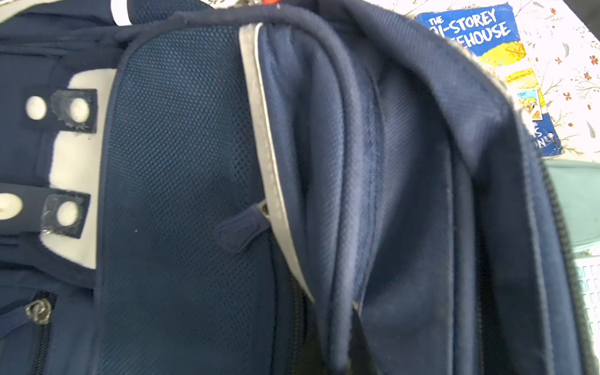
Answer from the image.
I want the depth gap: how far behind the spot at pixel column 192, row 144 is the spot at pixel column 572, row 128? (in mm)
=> 222
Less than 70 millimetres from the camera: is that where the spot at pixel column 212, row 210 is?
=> No
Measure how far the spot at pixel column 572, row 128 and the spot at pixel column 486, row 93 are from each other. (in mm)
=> 419
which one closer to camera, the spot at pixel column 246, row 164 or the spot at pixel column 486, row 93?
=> spot at pixel column 486, row 93
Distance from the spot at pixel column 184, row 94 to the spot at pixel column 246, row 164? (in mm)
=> 36
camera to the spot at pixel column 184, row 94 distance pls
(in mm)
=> 111
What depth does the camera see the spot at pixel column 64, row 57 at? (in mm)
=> 188
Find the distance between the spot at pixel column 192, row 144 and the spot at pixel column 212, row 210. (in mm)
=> 25
